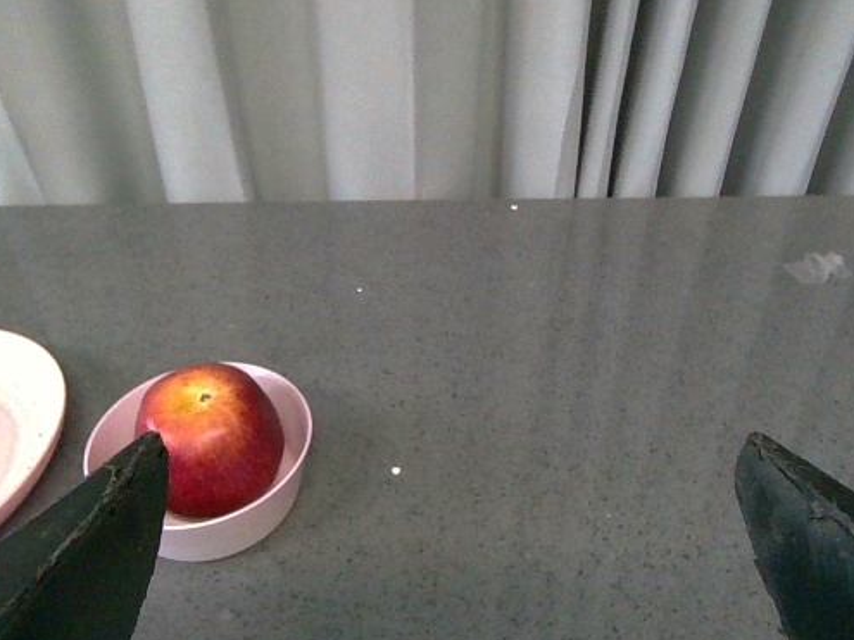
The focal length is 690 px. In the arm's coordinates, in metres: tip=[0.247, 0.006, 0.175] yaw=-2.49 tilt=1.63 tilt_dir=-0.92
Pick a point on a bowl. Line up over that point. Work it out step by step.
Bowl: at (266, 513)
Where the gripper would land: below the picture
Offset right in the picture ≈ -0.082 m
Offset up in the picture ≈ 0.187 m
Picture right, in the arm's axes = (cos(yaw), sin(yaw)) = (cos(-2.49), sin(-2.49)) = (-0.795, -0.606)
Picture up, in the arm's axes = (-sin(yaw), cos(yaw)) = (0.606, -0.795)
Move = offset right * picture right + offset up * picture up = -0.082 * (-0.795, -0.606) + 0.187 * (0.606, -0.795) = (0.179, -0.099) m
New position = tip + move = (0.247, 0.006) + (0.179, -0.099) = (0.426, -0.093) m
Length of the move = sqrt(0.179^2 + (-0.099)^2) = 0.205 m
Already lined up (within 0.02 m)? 0.205 >= 0.02, so no
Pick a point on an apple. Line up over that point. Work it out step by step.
Apple: at (209, 435)
Where the gripper would land: below the picture
Offset right in the picture ≈ -0.107 m
Offset up in the picture ≈ 0.195 m
Picture right, in the arm's axes = (cos(yaw), sin(yaw)) = (cos(-2.49), sin(-2.49)) = (-0.795, -0.606)
Picture up, in the arm's axes = (-sin(yaw), cos(yaw)) = (0.606, -0.795)
Move = offset right * picture right + offset up * picture up = -0.107 * (-0.795, -0.606) + 0.195 * (0.606, -0.795) = (0.203, -0.090) m
New position = tip + move = (0.247, 0.006) + (0.203, -0.090) = (0.450, -0.084) m
Length of the move = sqrt(0.203^2 + (-0.090)^2) = 0.222 m
Already lined up (within 0.02 m)? 0.222 >= 0.02, so no
